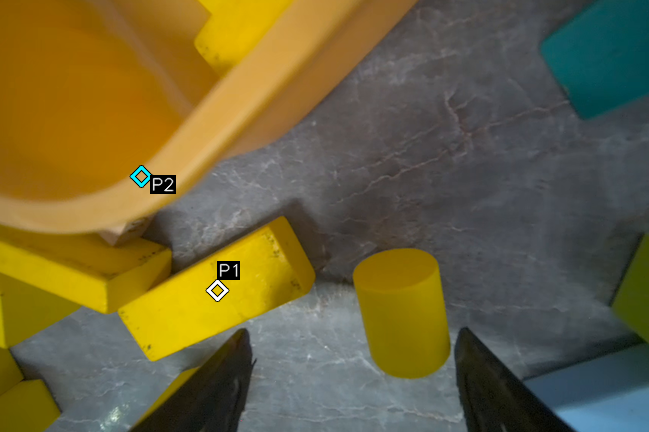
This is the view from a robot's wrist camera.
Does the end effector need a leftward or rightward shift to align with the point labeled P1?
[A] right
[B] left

B

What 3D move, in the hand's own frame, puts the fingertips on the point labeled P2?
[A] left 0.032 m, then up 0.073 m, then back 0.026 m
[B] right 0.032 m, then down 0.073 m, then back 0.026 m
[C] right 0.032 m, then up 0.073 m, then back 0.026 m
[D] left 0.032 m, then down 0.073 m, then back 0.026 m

A

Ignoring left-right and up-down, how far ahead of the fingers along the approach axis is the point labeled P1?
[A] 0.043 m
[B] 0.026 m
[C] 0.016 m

C

